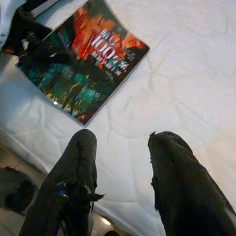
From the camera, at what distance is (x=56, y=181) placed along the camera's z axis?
64mm

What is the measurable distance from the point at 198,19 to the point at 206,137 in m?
0.249

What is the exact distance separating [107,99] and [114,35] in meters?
0.121

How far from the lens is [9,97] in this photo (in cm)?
33.5

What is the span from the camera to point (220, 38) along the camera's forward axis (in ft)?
1.243

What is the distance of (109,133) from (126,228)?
14.7cm

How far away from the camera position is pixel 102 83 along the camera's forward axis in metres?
0.326

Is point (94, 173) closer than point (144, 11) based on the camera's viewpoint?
Yes

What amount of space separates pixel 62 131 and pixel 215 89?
0.829 ft

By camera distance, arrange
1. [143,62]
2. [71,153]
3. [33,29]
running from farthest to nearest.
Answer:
[143,62], [33,29], [71,153]

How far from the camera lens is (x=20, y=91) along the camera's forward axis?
1.086ft

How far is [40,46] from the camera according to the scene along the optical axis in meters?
0.285

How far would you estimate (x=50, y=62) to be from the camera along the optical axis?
315mm

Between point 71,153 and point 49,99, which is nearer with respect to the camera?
point 71,153

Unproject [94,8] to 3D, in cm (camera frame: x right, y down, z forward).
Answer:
(-4.2, -19.1, 34.4)

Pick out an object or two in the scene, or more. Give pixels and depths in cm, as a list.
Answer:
- book [81, 64]: 33.0 cm

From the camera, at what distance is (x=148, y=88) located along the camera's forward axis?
330 millimetres

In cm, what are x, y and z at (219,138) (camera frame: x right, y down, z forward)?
(14.4, 2.9, 29.4)
